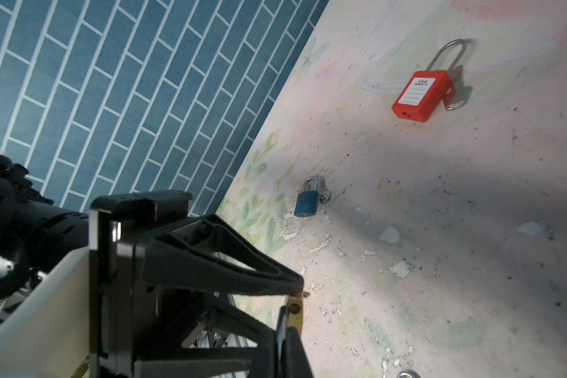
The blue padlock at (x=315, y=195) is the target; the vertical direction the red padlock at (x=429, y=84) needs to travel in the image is down.
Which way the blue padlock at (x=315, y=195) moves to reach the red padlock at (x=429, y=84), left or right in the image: right.
